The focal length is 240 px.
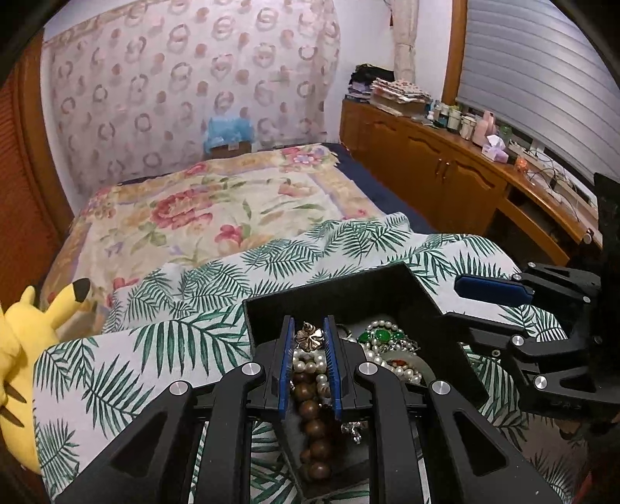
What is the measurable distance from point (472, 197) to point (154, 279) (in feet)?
4.508

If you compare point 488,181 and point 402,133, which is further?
point 402,133

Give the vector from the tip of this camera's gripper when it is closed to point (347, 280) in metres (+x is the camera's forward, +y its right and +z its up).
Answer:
(0.038, 0.027, 0.023)

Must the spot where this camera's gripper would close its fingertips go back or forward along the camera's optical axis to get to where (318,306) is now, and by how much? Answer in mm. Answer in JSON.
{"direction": "forward", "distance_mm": 42}

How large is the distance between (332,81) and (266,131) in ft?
2.354

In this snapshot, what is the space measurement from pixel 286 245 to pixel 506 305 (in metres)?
0.576

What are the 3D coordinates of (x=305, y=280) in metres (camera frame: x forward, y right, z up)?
(0.562, -0.009, -0.038)

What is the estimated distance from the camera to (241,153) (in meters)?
1.490

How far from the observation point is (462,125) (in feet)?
3.678

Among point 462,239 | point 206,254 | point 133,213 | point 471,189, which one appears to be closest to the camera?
point 462,239

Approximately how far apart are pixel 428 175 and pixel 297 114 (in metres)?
1.134

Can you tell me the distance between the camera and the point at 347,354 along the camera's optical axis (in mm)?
91

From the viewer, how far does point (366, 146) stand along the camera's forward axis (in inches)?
66.70

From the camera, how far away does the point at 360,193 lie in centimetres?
93.8

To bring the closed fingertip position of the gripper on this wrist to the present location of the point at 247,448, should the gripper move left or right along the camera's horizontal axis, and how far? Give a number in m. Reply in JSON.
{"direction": "left", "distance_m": 0.017}

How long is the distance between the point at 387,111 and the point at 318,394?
176.0cm

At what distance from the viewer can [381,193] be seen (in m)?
0.956

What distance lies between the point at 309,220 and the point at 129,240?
0.659 meters

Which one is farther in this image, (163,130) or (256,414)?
(163,130)

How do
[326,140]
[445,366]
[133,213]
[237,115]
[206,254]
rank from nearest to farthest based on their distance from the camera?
[445,366] → [206,254] → [133,213] → [237,115] → [326,140]

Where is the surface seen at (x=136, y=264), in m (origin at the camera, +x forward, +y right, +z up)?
(0.593, -0.532, -0.003)

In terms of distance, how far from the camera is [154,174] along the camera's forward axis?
4.938 ft

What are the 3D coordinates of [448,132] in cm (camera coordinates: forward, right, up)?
(116.3, 88.5, 83.9)

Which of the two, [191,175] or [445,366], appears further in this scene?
[191,175]

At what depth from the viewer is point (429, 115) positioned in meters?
1.256

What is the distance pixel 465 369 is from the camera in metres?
0.124

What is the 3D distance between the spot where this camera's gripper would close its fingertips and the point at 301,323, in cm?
4.7
